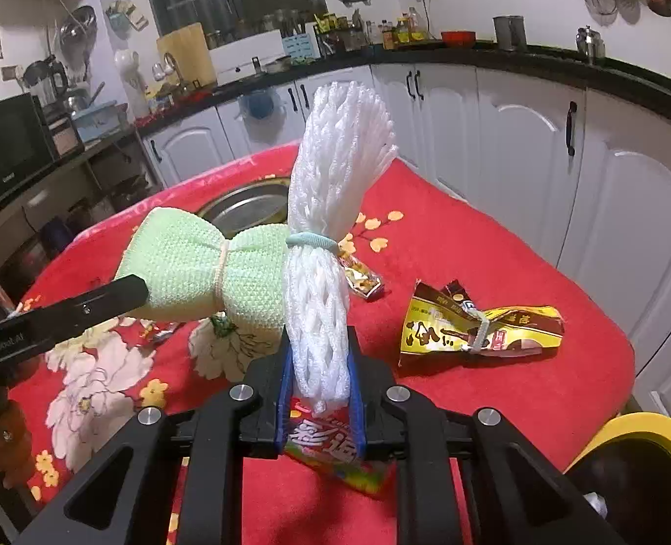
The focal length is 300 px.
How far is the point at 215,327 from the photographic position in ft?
0.826

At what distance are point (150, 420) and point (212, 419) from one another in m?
0.017

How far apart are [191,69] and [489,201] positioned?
1843 mm

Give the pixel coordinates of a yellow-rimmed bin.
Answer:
(640, 469)

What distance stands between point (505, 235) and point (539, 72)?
0.552m

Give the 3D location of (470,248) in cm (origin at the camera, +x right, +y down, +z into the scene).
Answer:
(12.9, -2.2, 26.6)

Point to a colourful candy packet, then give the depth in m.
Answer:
(336, 449), 0.140 m

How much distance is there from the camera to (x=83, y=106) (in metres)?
0.815

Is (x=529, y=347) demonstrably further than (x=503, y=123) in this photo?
No

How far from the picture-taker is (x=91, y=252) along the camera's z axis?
44.9 cm

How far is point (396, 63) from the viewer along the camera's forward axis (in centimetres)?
107.0

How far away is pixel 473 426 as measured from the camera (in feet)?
0.222

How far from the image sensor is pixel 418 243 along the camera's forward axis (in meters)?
0.287

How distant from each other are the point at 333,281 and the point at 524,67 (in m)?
0.777

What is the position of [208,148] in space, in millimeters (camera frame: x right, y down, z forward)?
(-643, -631, 1340)

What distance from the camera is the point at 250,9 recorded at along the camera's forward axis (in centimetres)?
137.2

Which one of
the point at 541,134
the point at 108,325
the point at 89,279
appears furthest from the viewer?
the point at 541,134

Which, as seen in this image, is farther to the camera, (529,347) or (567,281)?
(567,281)

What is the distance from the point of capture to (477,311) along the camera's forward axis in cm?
18.2
